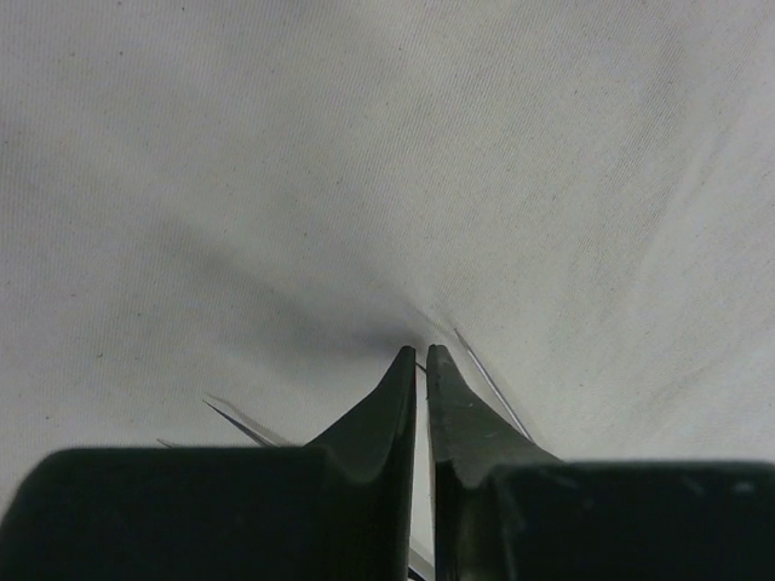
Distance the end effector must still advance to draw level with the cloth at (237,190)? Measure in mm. Approx. 14 millimeters.
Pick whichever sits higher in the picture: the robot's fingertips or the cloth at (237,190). In the picture, the cloth at (237,190) appears higher than the robot's fingertips.
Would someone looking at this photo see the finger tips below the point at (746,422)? No.
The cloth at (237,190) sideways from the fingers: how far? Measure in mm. It's 43 millimeters left.
